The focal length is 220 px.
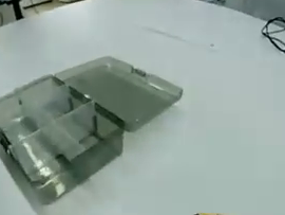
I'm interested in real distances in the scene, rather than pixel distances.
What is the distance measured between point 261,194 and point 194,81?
0.237 meters

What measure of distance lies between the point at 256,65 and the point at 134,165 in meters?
0.410

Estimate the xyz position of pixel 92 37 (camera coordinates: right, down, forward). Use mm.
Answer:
(-128, -188, 568)

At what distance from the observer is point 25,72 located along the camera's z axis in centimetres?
41.6

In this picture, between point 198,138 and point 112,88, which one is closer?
point 198,138

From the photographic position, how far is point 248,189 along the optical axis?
0.229 meters

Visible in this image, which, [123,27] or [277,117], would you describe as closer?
[277,117]

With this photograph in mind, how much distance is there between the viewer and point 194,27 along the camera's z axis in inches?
26.43

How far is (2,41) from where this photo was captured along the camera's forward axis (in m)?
0.580

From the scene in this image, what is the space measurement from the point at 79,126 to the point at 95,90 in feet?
0.246

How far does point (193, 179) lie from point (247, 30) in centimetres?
68.2

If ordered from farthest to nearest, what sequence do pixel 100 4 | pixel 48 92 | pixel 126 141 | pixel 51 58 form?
pixel 100 4 → pixel 51 58 → pixel 48 92 → pixel 126 141

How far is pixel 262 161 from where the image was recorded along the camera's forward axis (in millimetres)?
262

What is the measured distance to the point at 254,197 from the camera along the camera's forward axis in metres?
0.220

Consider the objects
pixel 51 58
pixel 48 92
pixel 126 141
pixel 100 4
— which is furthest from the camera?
pixel 100 4

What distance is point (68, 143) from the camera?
0.254 meters

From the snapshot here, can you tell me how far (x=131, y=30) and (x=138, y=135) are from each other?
1.358 ft

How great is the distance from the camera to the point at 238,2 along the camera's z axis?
2143mm

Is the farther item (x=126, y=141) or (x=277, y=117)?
(x=277, y=117)

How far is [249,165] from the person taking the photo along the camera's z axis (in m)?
0.257

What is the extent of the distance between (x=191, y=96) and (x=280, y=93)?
0.208m

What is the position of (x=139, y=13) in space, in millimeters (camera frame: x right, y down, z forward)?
(4, -347, 782)

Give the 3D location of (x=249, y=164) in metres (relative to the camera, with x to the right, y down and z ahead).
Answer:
(0.141, 0.069, 0.258)
